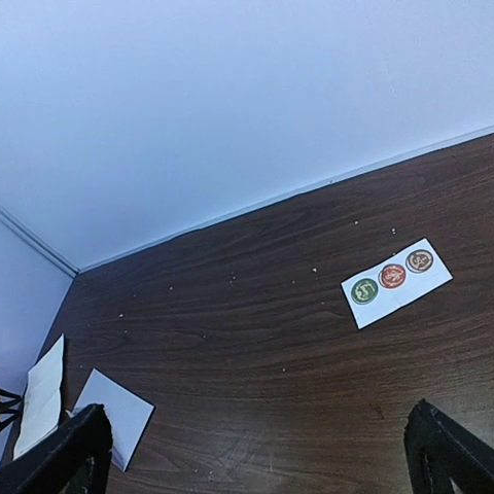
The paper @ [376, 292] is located 31.2cm from the end effector's fingertips.
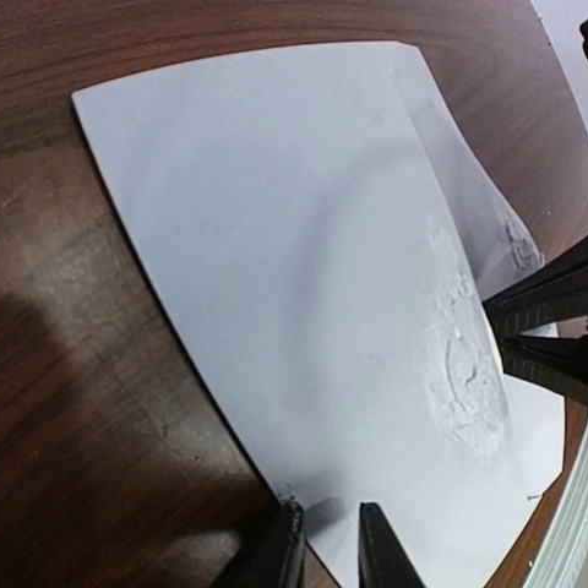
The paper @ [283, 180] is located 8.6cm from the end effector's fingertips.
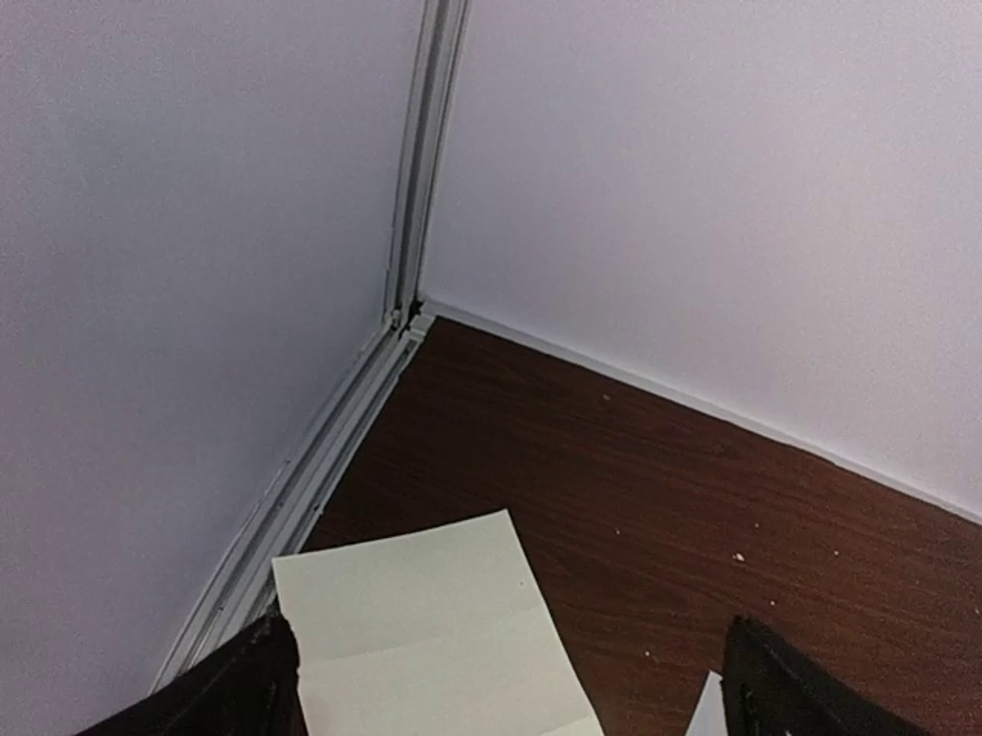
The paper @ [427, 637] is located 27.4cm from the end effector's fingertips.
